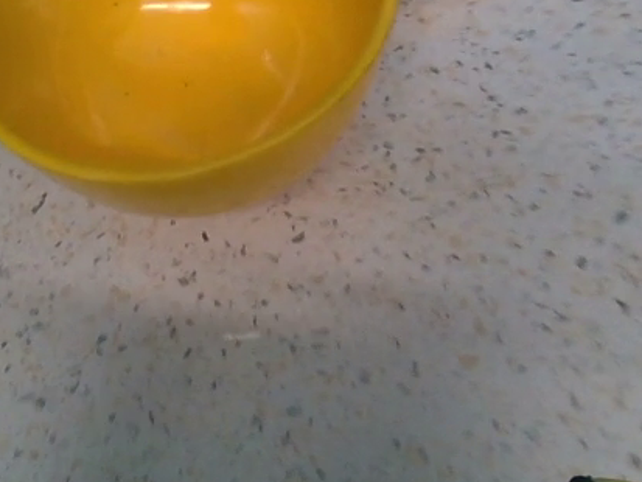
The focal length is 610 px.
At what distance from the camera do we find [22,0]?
162 millimetres

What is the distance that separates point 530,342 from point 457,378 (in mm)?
22

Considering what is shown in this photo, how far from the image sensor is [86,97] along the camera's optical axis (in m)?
0.181

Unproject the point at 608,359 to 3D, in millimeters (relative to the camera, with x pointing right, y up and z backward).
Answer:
(74, -31, -163)

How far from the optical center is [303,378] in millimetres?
163

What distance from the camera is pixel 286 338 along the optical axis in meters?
0.169

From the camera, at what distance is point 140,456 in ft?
0.510

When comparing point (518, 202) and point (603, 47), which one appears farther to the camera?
point (603, 47)

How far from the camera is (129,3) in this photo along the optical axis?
188 mm

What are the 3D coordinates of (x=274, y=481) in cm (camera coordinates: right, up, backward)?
(-1.2, -6.2, -15.2)

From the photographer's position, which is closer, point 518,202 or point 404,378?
point 404,378

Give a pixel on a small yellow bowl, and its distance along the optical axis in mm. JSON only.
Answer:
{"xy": [174, 55], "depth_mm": 196}

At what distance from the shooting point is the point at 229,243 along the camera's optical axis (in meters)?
0.182

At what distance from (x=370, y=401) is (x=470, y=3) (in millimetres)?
141

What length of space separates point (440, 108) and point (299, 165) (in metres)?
0.071

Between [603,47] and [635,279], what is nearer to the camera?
[635,279]

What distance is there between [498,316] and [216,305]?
0.257ft

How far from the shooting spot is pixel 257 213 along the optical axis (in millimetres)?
186
